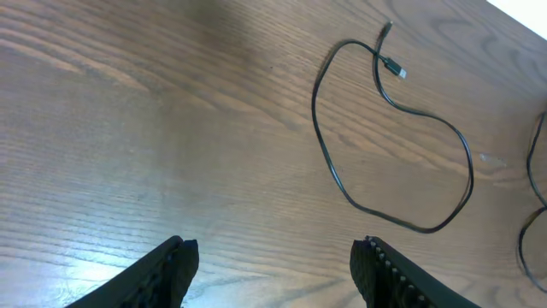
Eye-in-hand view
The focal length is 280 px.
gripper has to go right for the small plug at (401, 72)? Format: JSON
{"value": true}
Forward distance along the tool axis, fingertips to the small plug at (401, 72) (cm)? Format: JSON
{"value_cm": 37.3}
